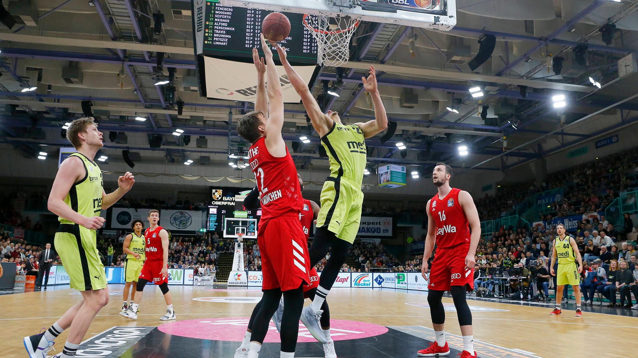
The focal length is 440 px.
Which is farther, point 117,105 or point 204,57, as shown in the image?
point 117,105

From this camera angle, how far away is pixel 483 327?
23.3 ft

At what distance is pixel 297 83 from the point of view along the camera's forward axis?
12.3ft

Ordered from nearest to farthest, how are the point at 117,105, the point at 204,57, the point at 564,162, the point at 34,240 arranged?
1. the point at 204,57
2. the point at 117,105
3. the point at 564,162
4. the point at 34,240

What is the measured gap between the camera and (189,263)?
95.7 feet

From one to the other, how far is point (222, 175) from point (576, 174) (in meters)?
24.3

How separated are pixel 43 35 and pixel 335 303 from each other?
1274cm

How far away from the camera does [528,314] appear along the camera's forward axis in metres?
10.0

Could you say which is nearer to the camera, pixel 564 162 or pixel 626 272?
pixel 626 272

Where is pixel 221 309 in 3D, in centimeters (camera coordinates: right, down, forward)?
(-215, 287, 970)

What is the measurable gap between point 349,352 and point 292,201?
2173 millimetres

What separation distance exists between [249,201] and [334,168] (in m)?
0.97

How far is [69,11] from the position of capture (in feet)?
46.0

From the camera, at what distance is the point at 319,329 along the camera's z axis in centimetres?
412

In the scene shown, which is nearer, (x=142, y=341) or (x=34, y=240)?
(x=142, y=341)

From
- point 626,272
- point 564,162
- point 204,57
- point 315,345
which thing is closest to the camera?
point 315,345

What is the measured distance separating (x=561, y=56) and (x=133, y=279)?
1566cm

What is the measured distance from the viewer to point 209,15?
26.8ft

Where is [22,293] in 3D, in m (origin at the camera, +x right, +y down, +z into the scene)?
(-9.43, 3.64, 13.99)

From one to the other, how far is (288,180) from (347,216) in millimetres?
935

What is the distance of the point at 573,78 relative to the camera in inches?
728

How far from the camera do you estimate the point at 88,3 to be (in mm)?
13883

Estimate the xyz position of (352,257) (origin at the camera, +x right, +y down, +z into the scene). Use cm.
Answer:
(274, 633, 3572)
